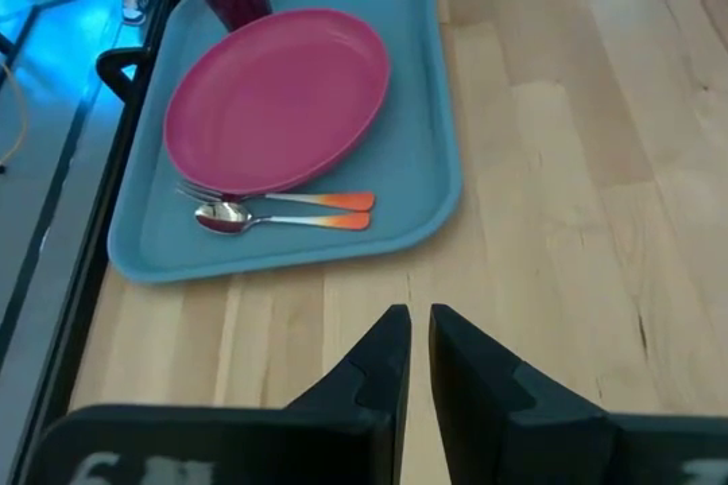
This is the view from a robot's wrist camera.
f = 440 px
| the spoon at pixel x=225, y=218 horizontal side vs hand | Left. |
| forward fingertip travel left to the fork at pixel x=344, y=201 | 0.303 m. |
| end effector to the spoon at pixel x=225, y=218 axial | 0.303 m. |
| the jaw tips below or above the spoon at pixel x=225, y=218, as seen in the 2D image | Below. |
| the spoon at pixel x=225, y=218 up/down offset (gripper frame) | Down: 0.062 m. |
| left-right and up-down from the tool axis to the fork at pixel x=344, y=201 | Left: 0.041 m, down: 0.045 m. |
